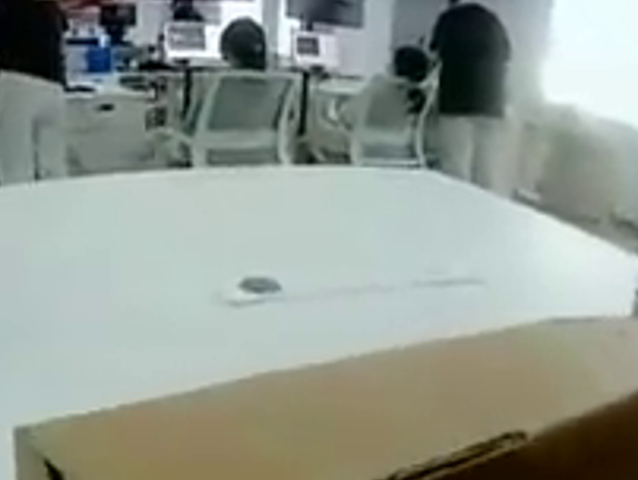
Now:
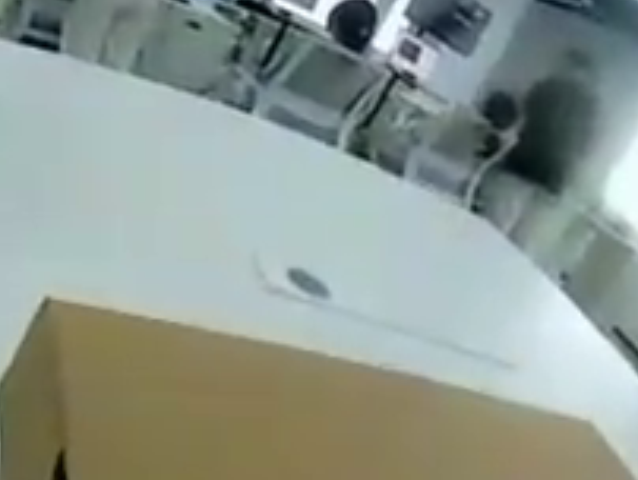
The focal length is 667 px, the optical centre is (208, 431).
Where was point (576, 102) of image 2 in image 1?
[479, 24]
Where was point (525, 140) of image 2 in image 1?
[447, 80]
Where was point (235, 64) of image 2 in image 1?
[160, 127]
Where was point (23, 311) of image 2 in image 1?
[31, 390]
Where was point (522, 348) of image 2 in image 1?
[492, 265]
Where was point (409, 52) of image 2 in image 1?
[307, 47]
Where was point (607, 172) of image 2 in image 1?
[537, 74]
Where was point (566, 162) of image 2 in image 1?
[496, 83]
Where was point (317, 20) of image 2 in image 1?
[212, 55]
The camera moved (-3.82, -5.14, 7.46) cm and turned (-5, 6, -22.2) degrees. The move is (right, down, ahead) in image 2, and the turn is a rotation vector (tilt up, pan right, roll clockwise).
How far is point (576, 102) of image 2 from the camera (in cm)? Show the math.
Match in image 1: (479, 24)
Lens distortion: too large to triangulate
Depth by eye: about 268.1 cm
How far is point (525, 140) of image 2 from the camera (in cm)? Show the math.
Match in image 1: (447, 80)
Lens distortion: too large to triangulate
Depth by eye: about 278.1 cm
